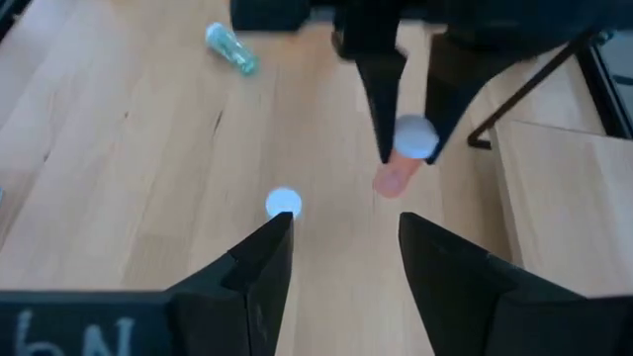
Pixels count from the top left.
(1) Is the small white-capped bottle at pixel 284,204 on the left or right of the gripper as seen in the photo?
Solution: left
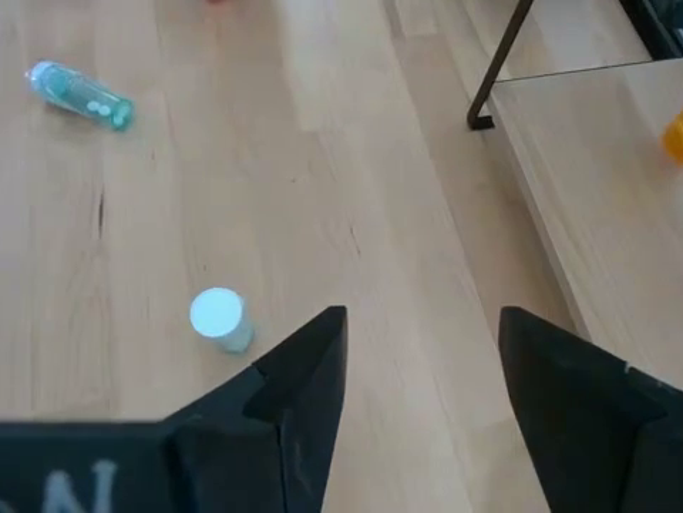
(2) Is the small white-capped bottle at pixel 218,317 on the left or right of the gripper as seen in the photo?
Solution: left
